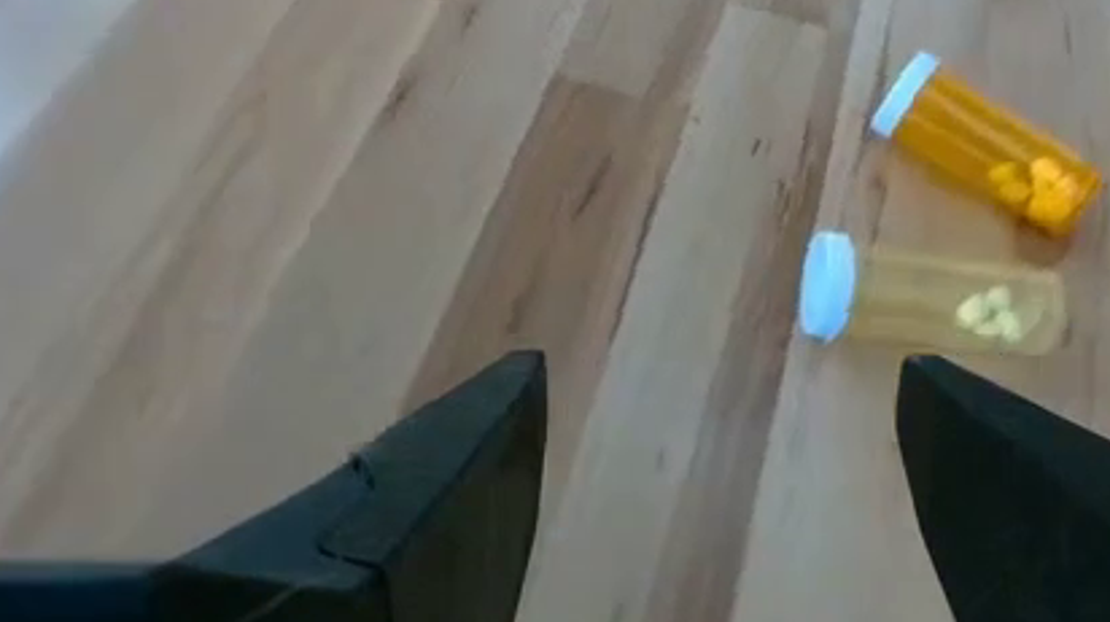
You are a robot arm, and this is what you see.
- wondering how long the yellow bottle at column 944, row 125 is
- 0.064 metres
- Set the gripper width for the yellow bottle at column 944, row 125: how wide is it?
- 0.024 metres
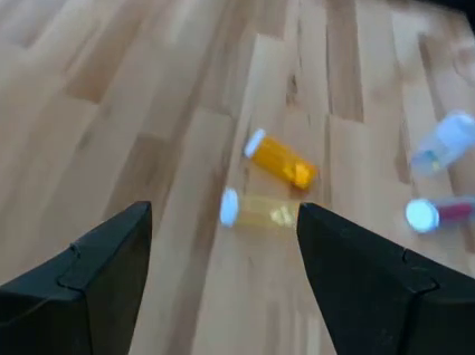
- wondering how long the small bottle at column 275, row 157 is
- 0.065 metres
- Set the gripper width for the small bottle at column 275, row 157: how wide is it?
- 0.026 metres
